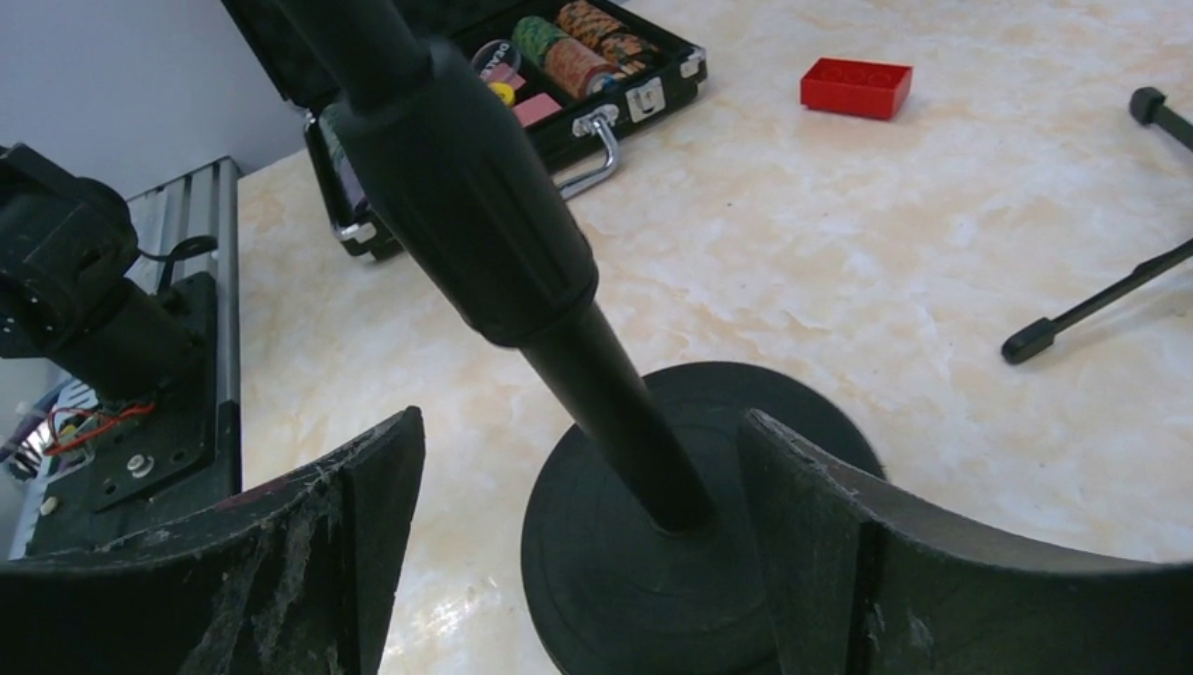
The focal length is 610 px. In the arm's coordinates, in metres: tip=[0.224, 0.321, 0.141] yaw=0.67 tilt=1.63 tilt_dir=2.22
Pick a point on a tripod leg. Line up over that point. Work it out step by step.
Tripod leg: at (1098, 300)
Spot straight below the gripper: (580, 425)
Offset right in the picture ≈ 0.205 m
Offset up in the picture ≈ 0.104 m
Picture right, in the arm's axes = (cos(yaw), sin(yaw)) = (cos(0.67), sin(0.67)) = (0.784, 0.621)
Picture up, in the arm's axes = (-sin(yaw), cos(yaw)) = (-0.621, 0.784)
Move = offset right × picture right + offset up × picture up = 0.205 × (0.784, 0.621) + 0.104 × (-0.621, 0.784) = (0.096, 0.209) m
New position = tip + move = (0.224, 0.321) + (0.096, 0.209) = (0.320, 0.530) m
Distance to move = √(0.096² + 0.209²) = 0.230 m
Lined up to begin with (within 0.02 m)? 0.230 ≥ 0.02, so no
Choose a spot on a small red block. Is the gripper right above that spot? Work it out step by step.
Small red block: at (854, 85)
Spot straight below the gripper: (580, 425)
Offset right in the picture ≈ 0.160 m
Offset up in the picture ≈ 0.307 m
Picture right, in the arm's axes = (cos(yaw), sin(yaw)) = (cos(0.67), sin(0.67)) = (0.784, 0.621)
Picture up, in the arm's axes = (-sin(yaw), cos(yaw)) = (-0.621, 0.784)
Move = offset right × picture right + offset up × picture up = 0.160 × (0.784, 0.621) + 0.307 × (-0.621, 0.784) = (-0.065, 0.340) m
New position = tip + move = (0.224, 0.321) + (-0.065, 0.340) = (0.159, 0.661) m
Distance to move = √((-0.065)² + 0.340²) = 0.346 m
Lined up (within 0.02 m)? 0.346 ≥ 0.02, so no
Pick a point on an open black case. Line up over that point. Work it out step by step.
Open black case: at (619, 97)
Spot straight below the gripper: (580, 425)
Offset right in the picture ≈ 0.006 m
Offset up in the picture ≈ 0.340 m
Picture right, in the arm's axes = (cos(yaw), sin(yaw)) = (cos(0.67), sin(0.67)) = (0.784, 0.621)
Picture up, in the arm's axes = (-sin(yaw), cos(yaw)) = (-0.621, 0.784)
Move = offset right × picture right + offset up × picture up = 0.006 × (0.784, 0.621) + 0.340 × (-0.621, 0.784) = (-0.206, 0.270) m
New position = tip + move = (0.224, 0.321) + (-0.206, 0.270) = (0.018, 0.591) m
Distance to move = √((-0.206)² + 0.270²) = 0.340 m
Lined up to begin with (within 0.02 m)? 0.340 ≥ 0.02, so no
